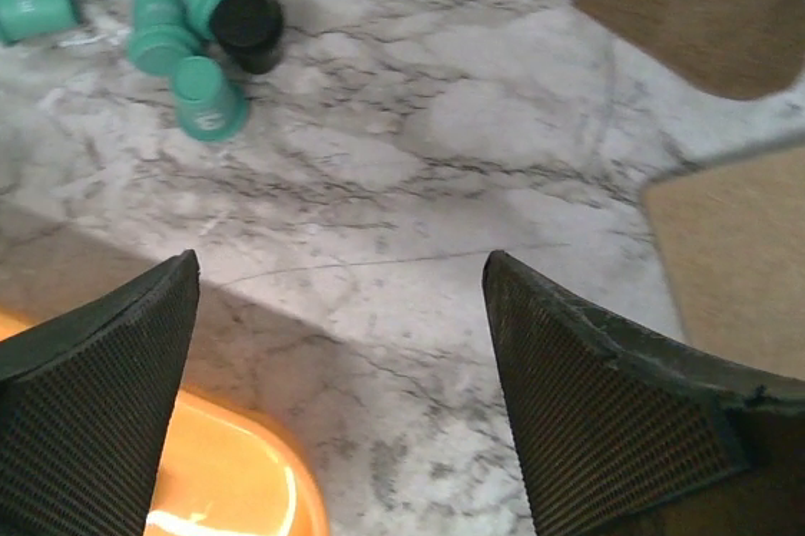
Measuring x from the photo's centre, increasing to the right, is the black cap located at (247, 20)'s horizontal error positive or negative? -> negative
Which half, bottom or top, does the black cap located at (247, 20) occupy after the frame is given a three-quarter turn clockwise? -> bottom
